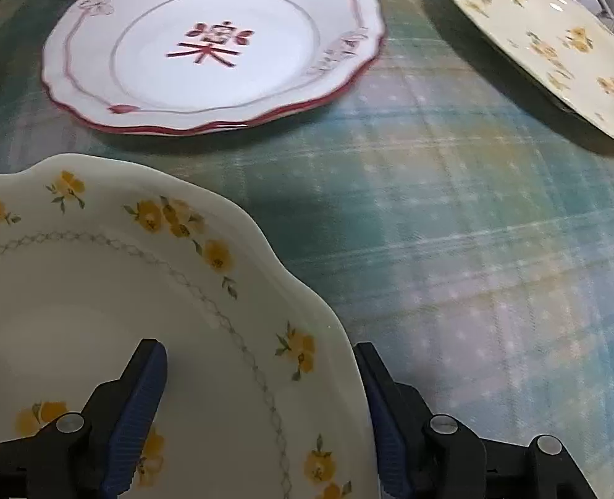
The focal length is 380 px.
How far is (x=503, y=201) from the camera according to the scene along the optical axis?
0.168m

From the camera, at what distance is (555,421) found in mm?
131

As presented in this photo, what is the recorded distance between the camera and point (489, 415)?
131mm

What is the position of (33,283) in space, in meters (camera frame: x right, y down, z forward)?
(-0.102, 0.013, 0.116)

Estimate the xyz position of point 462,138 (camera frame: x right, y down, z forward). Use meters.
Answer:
(0.082, -0.057, 0.180)

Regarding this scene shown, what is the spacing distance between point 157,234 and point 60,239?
1.64 inches

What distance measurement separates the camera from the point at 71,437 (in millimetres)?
62

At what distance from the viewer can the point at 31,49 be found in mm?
188

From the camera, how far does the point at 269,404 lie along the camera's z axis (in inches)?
4.14

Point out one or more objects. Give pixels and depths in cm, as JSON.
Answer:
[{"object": "white plate", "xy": [215, 39], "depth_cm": 18.4}]

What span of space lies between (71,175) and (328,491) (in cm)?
12.8

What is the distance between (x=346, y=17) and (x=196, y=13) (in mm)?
92

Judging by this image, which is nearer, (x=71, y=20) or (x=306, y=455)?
(x=306, y=455)

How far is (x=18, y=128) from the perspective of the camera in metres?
0.161

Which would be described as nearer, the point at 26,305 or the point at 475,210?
the point at 26,305

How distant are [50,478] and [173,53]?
0.200 meters

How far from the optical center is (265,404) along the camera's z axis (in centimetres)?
10.6

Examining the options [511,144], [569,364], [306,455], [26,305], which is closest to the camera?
[306,455]
